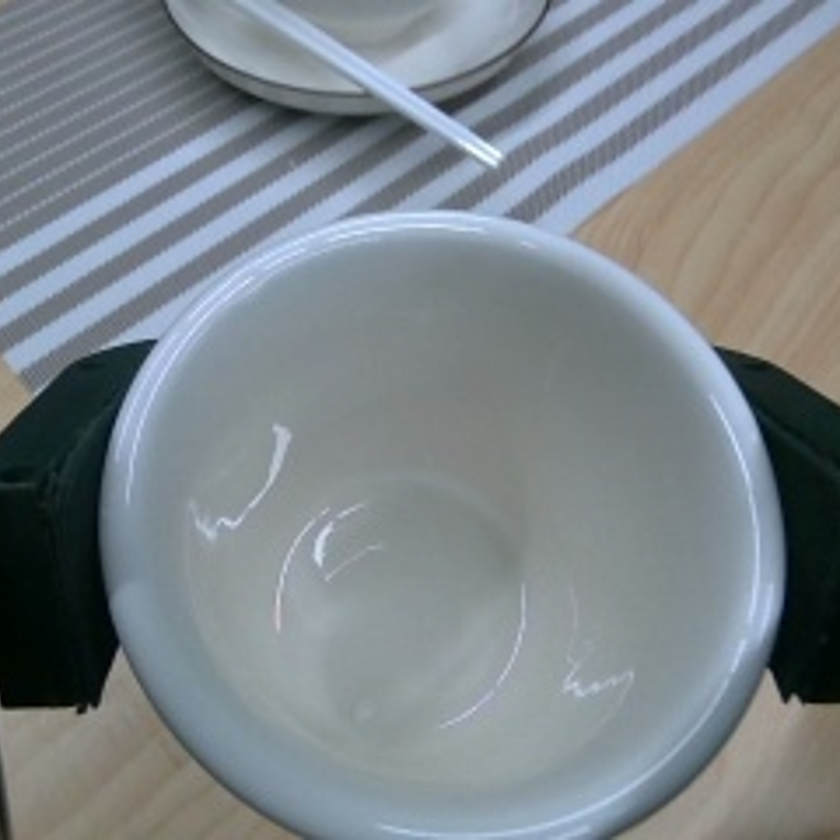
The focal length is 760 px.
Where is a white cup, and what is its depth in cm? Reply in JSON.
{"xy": [442, 540], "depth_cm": 11.2}
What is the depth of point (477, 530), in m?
0.112
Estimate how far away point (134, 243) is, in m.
0.309
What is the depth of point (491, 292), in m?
0.097
